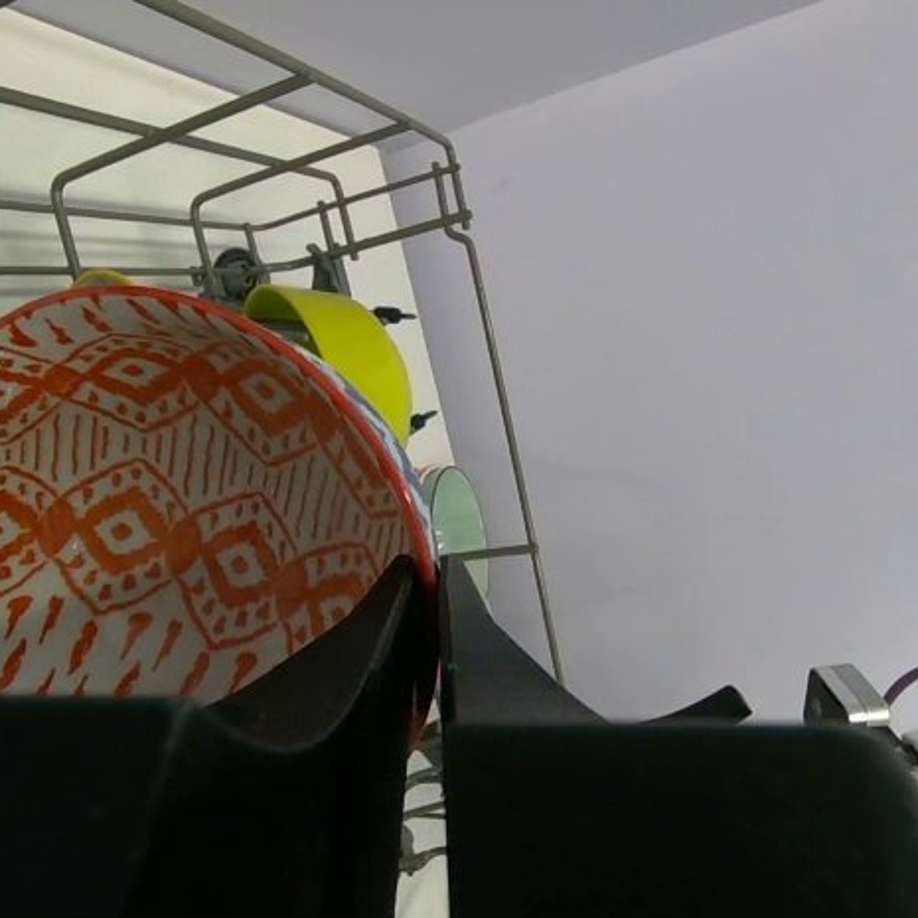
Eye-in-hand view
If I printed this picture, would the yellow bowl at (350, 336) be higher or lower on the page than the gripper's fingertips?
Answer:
higher
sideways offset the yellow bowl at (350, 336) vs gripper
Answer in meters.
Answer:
0.045 meters to the left
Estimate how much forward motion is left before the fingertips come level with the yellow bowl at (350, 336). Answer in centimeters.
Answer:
~18.4 centimeters
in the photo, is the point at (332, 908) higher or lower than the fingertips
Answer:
lower
